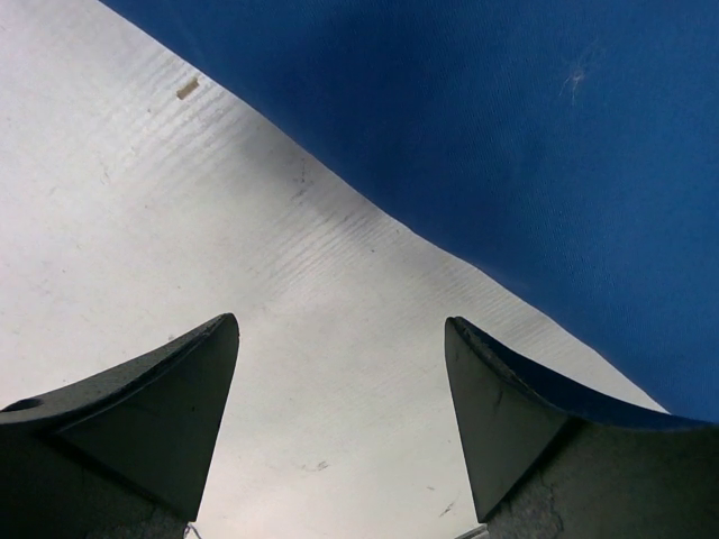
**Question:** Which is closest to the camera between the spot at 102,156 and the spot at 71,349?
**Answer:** The spot at 102,156

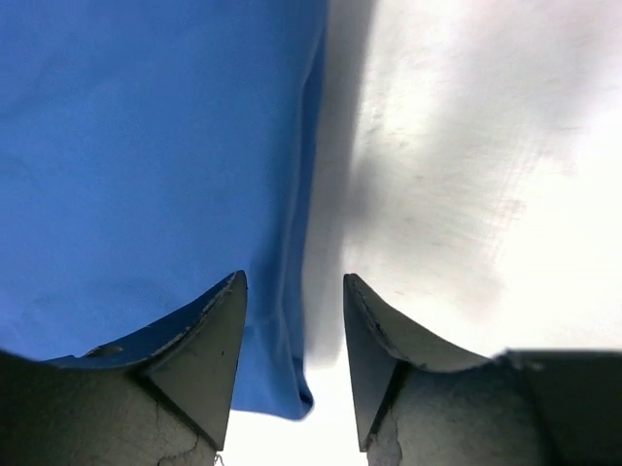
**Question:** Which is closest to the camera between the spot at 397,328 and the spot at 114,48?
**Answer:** The spot at 397,328

